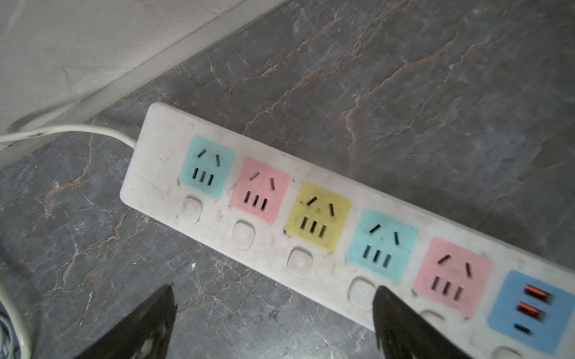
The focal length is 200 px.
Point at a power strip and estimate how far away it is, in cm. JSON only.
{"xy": [273, 229], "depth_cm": 14.0}
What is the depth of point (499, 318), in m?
0.117
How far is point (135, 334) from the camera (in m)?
0.068
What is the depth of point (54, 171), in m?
0.200
